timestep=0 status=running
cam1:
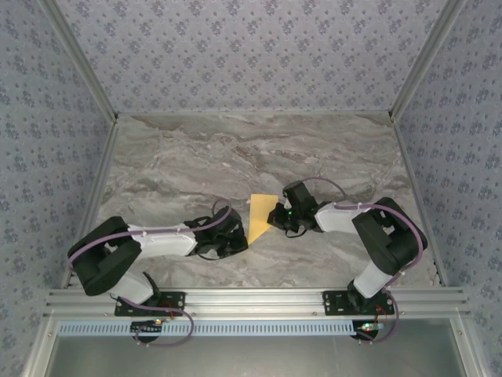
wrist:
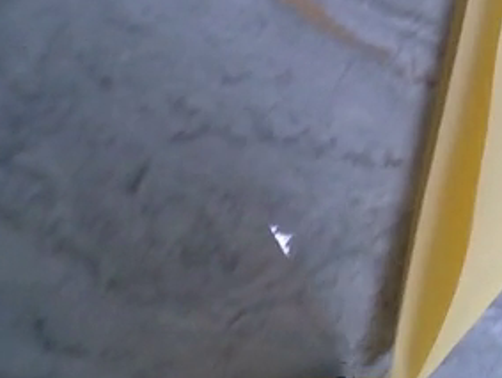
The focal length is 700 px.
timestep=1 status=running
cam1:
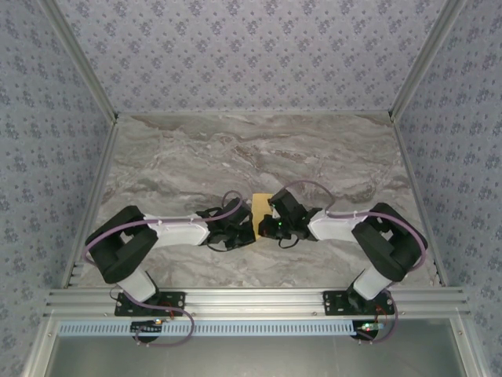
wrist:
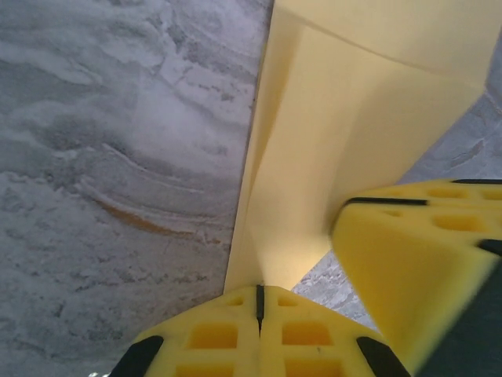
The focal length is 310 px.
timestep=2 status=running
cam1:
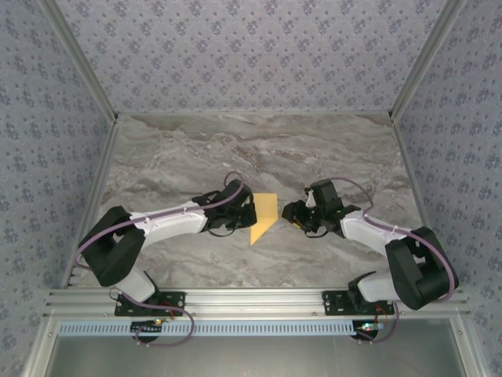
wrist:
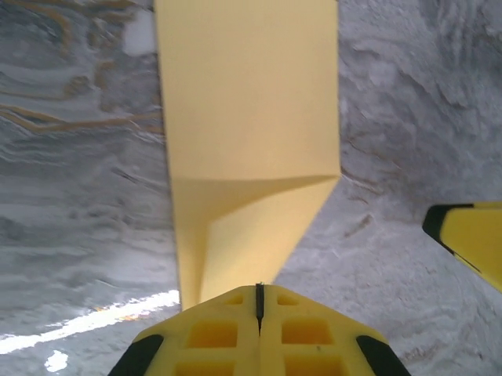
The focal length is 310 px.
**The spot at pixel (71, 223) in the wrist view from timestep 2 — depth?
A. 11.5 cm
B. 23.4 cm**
A. 11.5 cm

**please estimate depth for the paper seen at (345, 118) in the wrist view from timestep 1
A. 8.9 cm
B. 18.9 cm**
A. 8.9 cm

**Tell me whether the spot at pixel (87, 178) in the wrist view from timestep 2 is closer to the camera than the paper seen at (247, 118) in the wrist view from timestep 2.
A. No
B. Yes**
B. Yes

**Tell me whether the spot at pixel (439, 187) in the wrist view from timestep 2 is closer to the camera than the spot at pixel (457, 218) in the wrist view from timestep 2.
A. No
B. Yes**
A. No

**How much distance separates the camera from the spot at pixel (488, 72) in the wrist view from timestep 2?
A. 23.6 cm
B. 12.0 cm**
A. 23.6 cm

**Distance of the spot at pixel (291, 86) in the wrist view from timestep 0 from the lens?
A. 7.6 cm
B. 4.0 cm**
A. 7.6 cm

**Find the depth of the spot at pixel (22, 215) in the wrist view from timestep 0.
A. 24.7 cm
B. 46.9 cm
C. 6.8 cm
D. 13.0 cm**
C. 6.8 cm

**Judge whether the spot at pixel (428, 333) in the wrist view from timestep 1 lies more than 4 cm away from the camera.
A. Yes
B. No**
A. Yes

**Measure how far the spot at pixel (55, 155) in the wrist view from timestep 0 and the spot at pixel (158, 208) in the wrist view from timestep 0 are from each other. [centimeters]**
1.2 cm

